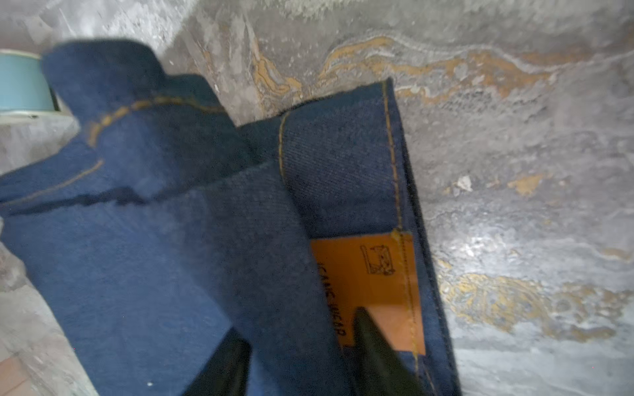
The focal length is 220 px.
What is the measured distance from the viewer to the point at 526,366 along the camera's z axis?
107 mm

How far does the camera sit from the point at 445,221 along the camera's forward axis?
0.105 m

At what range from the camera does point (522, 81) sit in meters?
0.084

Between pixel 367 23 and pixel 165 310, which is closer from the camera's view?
pixel 367 23

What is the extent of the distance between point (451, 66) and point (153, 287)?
0.190 m

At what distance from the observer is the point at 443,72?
9.3 centimetres

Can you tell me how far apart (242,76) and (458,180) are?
0.122 m

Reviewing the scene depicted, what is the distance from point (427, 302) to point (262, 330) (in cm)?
8.2

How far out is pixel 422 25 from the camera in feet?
0.301

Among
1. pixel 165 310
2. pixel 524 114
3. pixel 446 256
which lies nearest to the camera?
pixel 524 114

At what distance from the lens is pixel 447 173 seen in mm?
101

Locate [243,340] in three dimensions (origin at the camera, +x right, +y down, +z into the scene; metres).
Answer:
(-0.021, 0.046, 0.076)

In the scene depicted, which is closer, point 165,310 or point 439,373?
point 439,373

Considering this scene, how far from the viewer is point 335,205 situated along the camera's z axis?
0.104 m

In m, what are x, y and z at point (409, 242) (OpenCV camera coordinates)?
(0.045, 0.019, 0.095)

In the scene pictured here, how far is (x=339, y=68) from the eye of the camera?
0.351 ft
